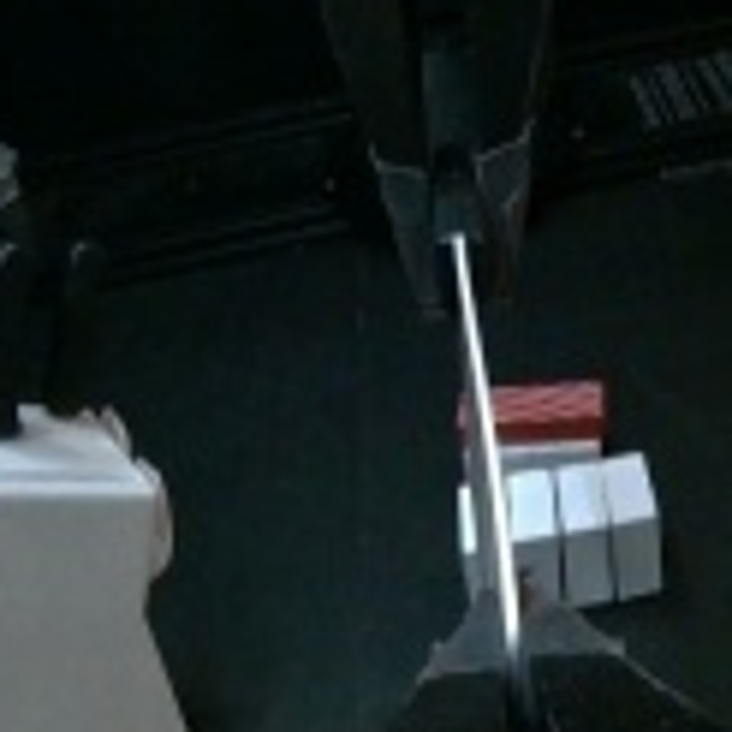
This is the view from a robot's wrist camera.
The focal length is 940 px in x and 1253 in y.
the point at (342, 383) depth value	23 inches
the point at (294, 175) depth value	30 inches
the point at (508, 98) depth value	8 inches
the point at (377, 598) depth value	18 inches
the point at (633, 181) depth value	27 inches
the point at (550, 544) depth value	16 inches
